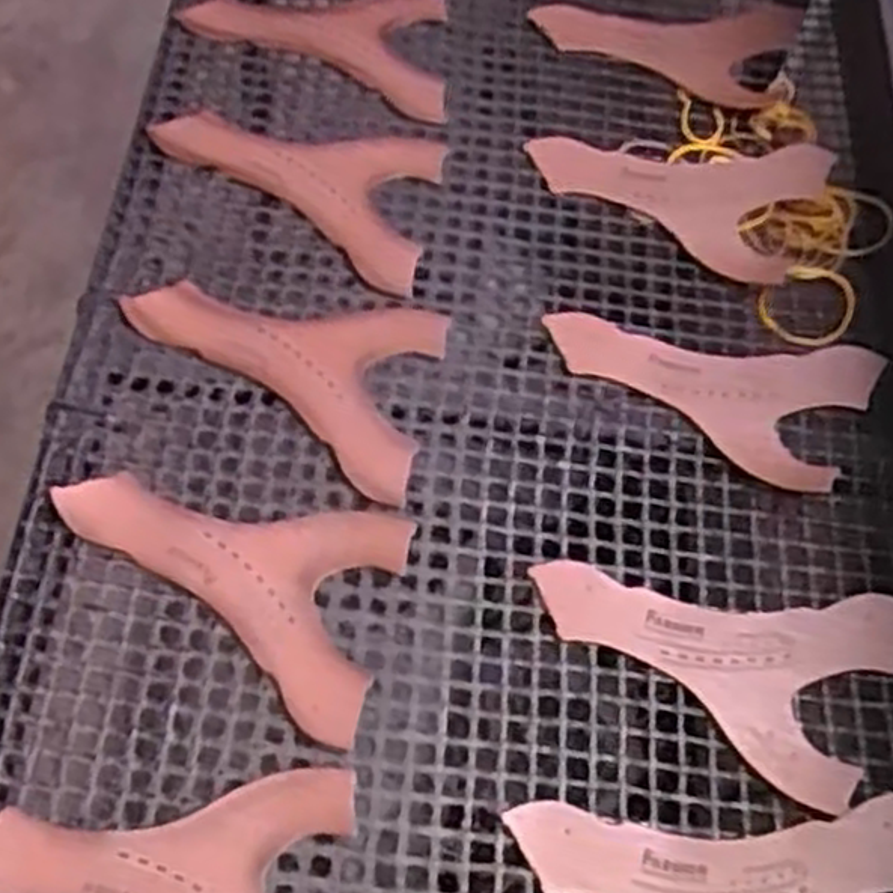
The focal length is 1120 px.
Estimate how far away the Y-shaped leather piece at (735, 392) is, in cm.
76.8
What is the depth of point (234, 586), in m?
0.67
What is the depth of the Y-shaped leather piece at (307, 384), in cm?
74.9
